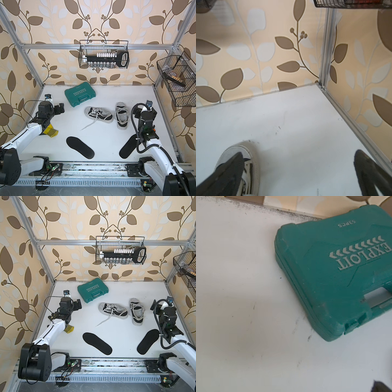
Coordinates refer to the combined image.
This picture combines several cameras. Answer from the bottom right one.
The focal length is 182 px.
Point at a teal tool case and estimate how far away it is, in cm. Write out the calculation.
Position in the image: (356, 269)
Endpoints: (332, 217), (384, 312)
Apparent span = √((384 - 332)² + (312 - 217)²) = 108 px
Actual span ≈ 17.8 cm
Depth = focal length × actual span / apparent span = 182 × 17.8 / 108 = 30.0 cm
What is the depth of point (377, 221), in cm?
34.8
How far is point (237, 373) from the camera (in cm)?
23.6
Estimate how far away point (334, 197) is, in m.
0.41
